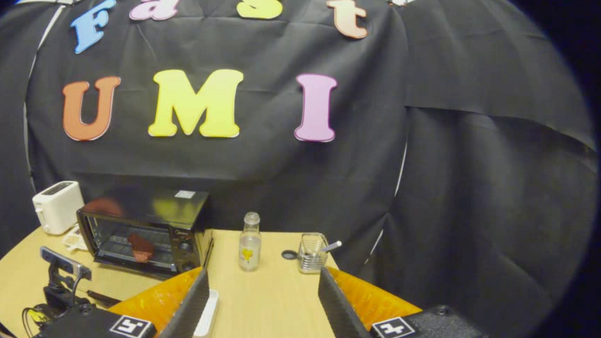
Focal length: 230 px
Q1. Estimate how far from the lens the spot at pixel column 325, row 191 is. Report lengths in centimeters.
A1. 90 cm

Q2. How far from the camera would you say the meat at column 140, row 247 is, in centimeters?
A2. 45 cm

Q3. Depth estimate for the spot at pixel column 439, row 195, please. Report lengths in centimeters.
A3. 73 cm

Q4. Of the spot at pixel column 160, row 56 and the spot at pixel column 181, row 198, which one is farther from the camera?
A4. the spot at pixel column 160, row 56

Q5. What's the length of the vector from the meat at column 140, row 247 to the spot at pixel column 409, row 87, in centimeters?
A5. 121 cm

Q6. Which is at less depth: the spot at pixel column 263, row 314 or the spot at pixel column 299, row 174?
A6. the spot at pixel column 263, row 314

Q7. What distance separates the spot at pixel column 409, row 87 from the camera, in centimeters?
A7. 87 cm

